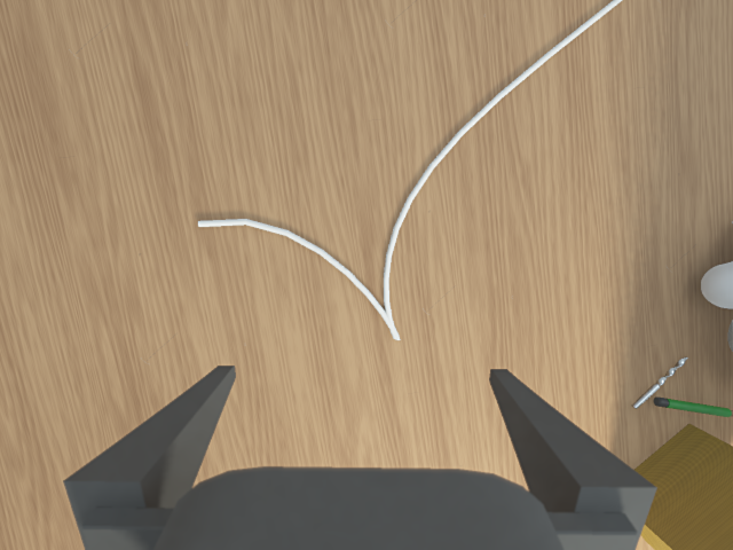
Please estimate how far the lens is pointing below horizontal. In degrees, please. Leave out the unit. 80
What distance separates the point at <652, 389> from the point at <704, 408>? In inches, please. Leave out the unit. 2.0
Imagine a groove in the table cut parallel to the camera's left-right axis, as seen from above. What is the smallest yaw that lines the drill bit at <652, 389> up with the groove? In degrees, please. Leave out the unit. 42
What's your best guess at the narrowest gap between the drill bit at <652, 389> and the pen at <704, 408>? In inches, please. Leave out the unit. 0.2
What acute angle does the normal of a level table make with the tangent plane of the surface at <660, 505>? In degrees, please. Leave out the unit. 0
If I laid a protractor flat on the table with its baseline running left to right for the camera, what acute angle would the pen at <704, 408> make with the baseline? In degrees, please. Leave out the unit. 12
